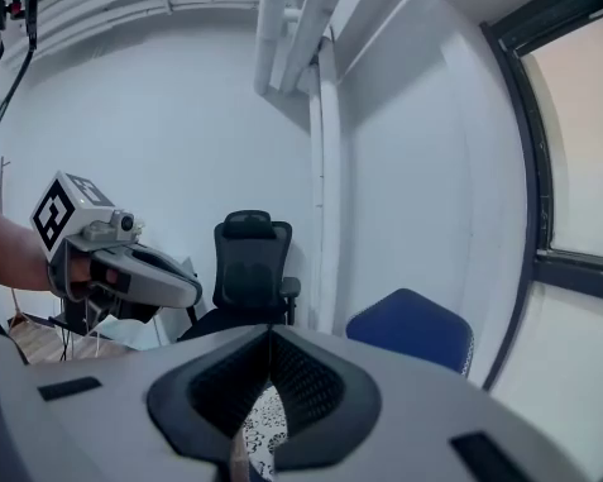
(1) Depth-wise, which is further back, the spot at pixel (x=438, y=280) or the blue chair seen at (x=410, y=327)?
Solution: The spot at pixel (x=438, y=280).
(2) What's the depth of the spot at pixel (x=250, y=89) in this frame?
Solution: 119.4 centimetres.
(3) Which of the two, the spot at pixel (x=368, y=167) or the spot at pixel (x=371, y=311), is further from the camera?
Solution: The spot at pixel (x=368, y=167).
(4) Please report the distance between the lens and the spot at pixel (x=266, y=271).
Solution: 115.6 centimetres.
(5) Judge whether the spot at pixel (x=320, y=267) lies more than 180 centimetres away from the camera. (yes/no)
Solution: No.
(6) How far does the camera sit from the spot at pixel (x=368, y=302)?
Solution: 99.1 centimetres.
